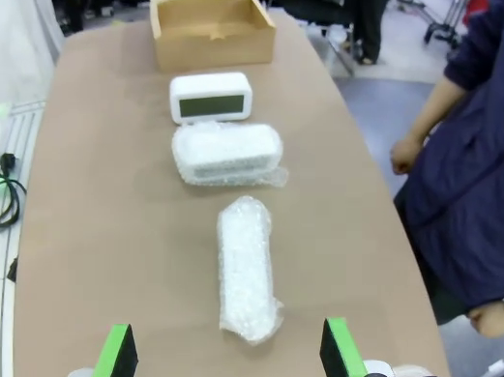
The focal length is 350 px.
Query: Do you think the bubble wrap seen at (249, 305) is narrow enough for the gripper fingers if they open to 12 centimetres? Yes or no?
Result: yes
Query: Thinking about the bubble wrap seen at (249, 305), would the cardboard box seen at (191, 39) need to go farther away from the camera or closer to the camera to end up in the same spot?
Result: closer
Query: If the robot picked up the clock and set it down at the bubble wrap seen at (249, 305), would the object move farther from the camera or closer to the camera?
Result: closer
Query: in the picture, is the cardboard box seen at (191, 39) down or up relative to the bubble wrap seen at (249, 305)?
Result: up
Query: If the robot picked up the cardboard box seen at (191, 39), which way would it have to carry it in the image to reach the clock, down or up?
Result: down
